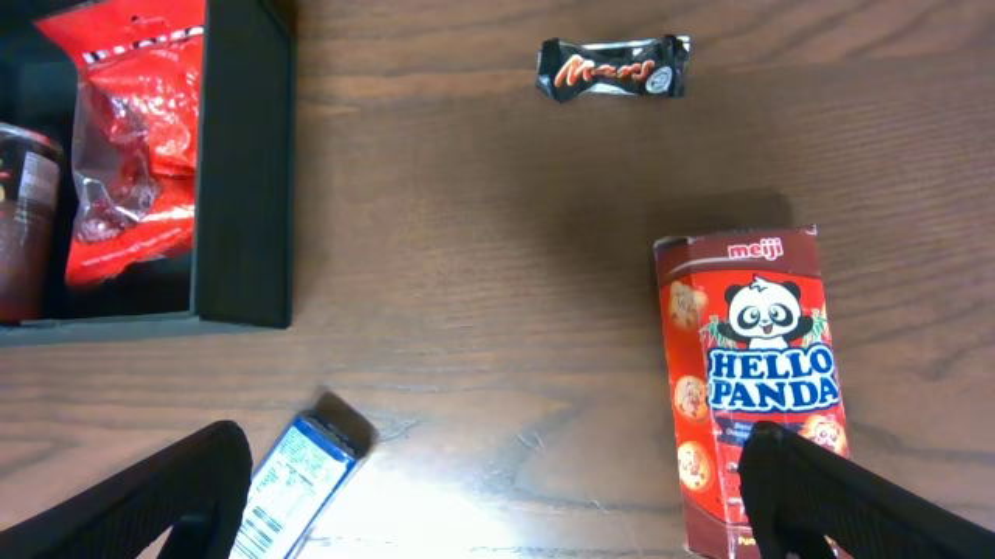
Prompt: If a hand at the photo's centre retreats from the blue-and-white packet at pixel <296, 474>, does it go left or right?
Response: right

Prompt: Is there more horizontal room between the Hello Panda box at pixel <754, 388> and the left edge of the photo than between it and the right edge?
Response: yes

